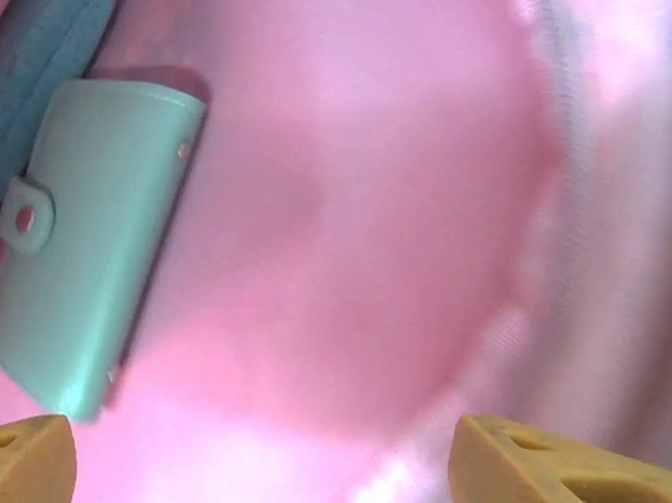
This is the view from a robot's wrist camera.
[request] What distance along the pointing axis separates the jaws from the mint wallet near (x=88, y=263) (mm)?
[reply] Approx. 73 mm
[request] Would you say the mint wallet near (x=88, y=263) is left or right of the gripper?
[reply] Left
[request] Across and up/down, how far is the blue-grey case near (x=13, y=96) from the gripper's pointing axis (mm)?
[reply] 81 mm to the left, then 36 mm up
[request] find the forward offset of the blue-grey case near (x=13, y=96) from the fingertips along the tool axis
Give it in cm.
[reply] Approx. 10.9 cm
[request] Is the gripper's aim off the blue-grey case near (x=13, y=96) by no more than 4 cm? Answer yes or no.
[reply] No
